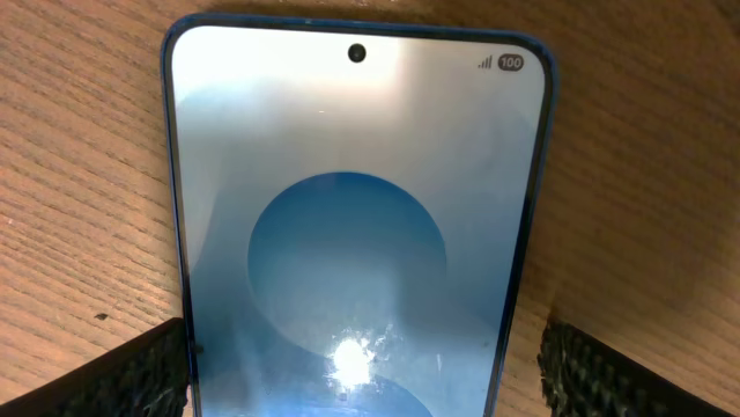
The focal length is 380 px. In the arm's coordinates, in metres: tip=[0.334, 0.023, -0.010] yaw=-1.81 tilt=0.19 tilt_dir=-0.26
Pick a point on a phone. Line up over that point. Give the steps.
Phone: pixel (359, 129)
Going straight down, the gripper lands at: (369, 342)
Error right in the picture ~ -0.003 m
Error up in the picture ~ 0.053 m
Picture right, in the arm's axes = (cos(yaw), sin(yaw)) = (cos(-1.81), sin(-1.81)) = (-0.237, -0.972)
Picture up, in the arm's axes = (-sin(yaw), cos(yaw)) = (0.972, -0.237)
Move = error right * picture right + error up * picture up = -0.003 * (-0.237, -0.972) + 0.053 * (0.972, -0.237) = (0.052, -0.010) m
New position = tip + move = (0.334, 0.023) + (0.052, -0.010) = (0.386, 0.013) m
Length of the move = sqrt(0.052**2 + (-0.010)**2) = 0.053 m
Lined up to begin with (within 0.02 m)? 0.053 >= 0.02, so no
